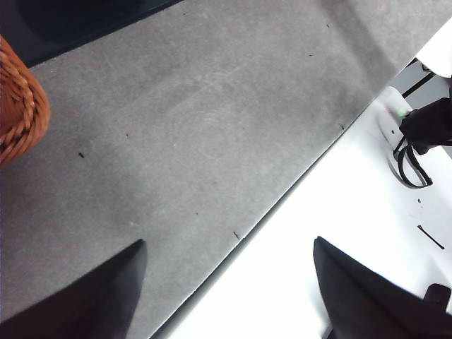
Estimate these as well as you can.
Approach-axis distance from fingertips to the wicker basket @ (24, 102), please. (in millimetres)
104
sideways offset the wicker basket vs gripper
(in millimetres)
left: 134
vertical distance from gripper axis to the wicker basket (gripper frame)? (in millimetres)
up: 39
